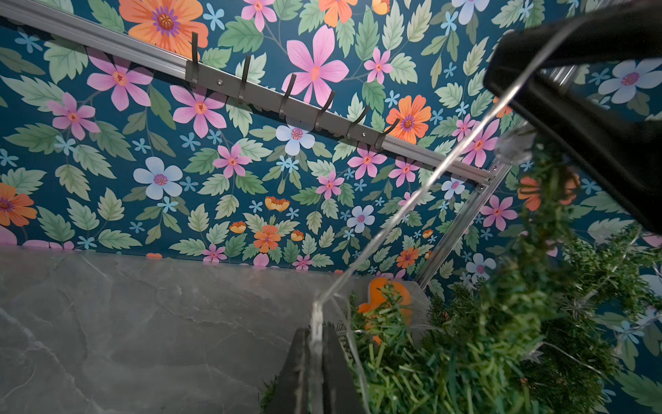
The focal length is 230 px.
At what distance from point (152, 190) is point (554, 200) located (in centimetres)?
60.2

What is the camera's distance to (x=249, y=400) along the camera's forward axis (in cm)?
37.5

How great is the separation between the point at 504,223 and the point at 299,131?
0.626m

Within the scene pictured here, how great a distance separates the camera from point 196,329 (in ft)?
1.423

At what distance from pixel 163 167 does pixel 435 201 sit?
0.706m

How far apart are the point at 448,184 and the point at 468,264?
0.261 m

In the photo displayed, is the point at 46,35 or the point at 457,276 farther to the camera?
the point at 457,276

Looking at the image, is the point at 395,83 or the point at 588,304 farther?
the point at 395,83

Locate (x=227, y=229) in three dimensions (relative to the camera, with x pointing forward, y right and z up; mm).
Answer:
(574, -229, -48)

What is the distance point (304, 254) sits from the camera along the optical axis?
0.671 meters

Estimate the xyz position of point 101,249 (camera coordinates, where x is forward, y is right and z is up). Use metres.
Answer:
(0.519, -0.491, -0.086)

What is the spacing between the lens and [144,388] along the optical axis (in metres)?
0.341

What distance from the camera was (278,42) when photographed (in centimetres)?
41.4

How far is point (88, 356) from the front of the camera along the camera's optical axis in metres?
0.346

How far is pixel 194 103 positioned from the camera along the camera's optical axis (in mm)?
435

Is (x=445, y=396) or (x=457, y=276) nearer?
(x=445, y=396)

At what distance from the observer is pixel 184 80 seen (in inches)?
15.20

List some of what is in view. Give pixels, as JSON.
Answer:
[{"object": "string light", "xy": [441, 167]}]
